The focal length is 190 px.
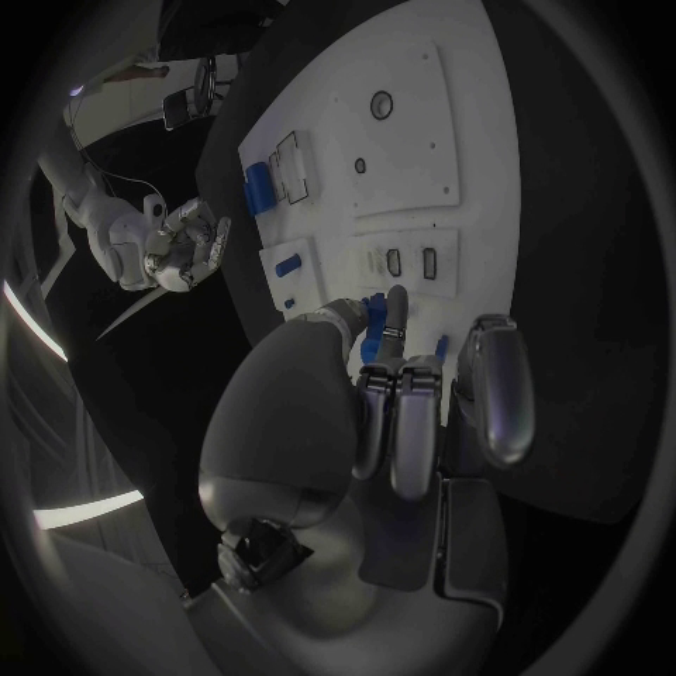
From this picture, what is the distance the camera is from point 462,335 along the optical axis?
0.17 metres

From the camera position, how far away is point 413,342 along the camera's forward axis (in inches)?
8.56

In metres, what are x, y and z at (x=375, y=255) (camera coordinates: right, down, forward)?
(0.036, -0.070, 0.190)

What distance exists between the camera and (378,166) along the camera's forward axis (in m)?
0.14

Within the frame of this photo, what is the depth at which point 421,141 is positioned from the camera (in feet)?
0.36

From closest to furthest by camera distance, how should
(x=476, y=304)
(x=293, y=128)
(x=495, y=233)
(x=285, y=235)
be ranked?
1. (x=495, y=233)
2. (x=476, y=304)
3. (x=293, y=128)
4. (x=285, y=235)

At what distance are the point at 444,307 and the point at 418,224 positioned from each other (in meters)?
0.07

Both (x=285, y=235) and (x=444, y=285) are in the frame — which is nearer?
(x=444, y=285)

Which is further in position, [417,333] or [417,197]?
[417,333]

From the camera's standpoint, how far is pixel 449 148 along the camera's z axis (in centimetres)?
10.1

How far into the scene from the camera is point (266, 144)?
0.701ft

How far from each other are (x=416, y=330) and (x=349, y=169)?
15.6 cm

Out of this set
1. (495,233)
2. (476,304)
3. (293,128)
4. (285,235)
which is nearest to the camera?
(495,233)

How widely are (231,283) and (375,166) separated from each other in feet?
1.95

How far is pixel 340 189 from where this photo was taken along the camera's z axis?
187mm

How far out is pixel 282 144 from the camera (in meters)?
0.18

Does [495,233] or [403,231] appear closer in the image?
[495,233]

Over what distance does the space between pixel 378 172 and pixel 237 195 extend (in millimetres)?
336

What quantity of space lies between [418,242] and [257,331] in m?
0.56

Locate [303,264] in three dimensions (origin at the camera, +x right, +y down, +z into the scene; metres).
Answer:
(-0.054, -0.087, 0.264)

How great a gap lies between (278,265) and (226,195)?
0.30 m

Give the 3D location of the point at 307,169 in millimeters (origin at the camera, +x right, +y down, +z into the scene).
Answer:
(-38, -157, 185)

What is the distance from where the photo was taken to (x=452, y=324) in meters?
0.17
